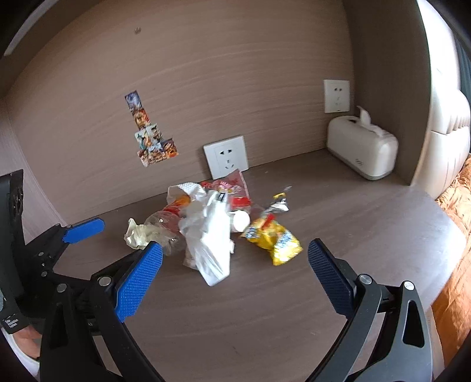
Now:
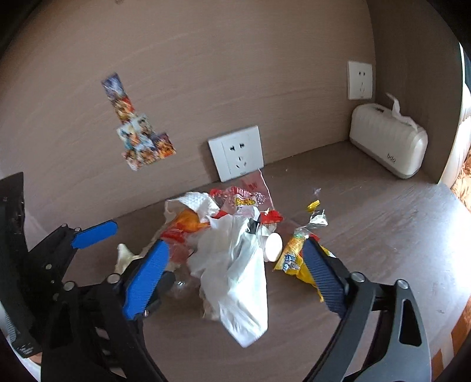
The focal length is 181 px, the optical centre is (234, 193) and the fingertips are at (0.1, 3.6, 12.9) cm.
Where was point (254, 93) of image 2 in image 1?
[241, 110]
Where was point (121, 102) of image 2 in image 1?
[139, 113]
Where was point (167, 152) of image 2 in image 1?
[172, 153]
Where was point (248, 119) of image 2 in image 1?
[235, 130]
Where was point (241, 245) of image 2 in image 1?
[210, 207]
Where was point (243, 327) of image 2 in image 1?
[210, 269]
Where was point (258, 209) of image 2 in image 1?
[234, 195]
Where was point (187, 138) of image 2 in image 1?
[187, 144]
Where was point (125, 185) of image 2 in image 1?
[137, 177]
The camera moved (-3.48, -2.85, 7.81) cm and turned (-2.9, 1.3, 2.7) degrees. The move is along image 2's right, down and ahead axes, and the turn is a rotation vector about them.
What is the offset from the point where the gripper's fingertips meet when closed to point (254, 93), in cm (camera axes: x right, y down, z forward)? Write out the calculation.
Match in image 1: (241, 110)
Lens distortion: too large to triangulate
Estimated depth ≈ 24.9 cm
Right of the camera ≈ 3.1 cm
Down from the camera ≈ -15.4 cm
Offset = (right, down, depth) - fingertips = (3.1, -15.4, 24.9) - (0.1, 3.6, 12.9) = (3.0, -19.0, 12.0) cm
If I closed now, would that point be between the fingertips? no
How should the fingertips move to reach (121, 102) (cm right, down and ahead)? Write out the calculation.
Match in image 1: (139, 113)
Lens distortion: too large to triangulate
Estimated depth ≈ 20.1 cm
Right of the camera ≈ -16.5 cm
Down from the camera ≈ -13.1 cm
Offset = (right, down, depth) - fingertips = (-16.5, -13.1, 20.1) - (0.1, 3.6, 12.9) = (-16.6, -16.7, 7.2) cm
If I closed now, would that point be between the fingertips? no
